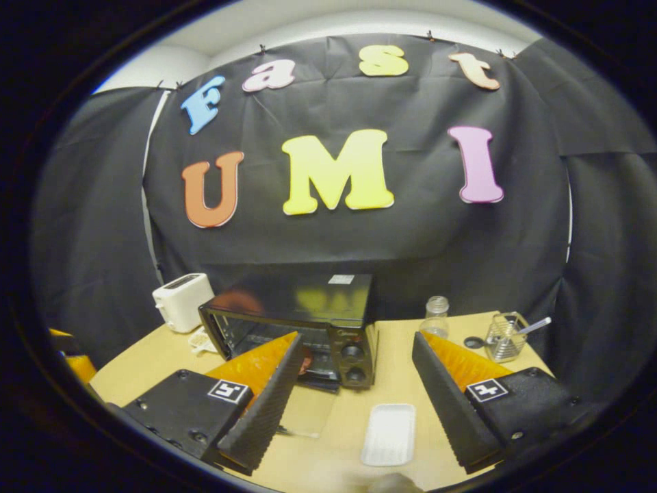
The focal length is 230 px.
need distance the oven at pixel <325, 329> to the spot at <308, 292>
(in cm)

Roughly 13.8 cm

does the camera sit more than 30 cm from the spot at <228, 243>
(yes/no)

Yes

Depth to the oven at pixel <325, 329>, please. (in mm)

Roughly 300 mm

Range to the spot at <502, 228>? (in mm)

Roughly 554 mm

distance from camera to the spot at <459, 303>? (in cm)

Roughly 62.9 cm

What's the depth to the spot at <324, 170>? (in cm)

Roughly 67.4 cm

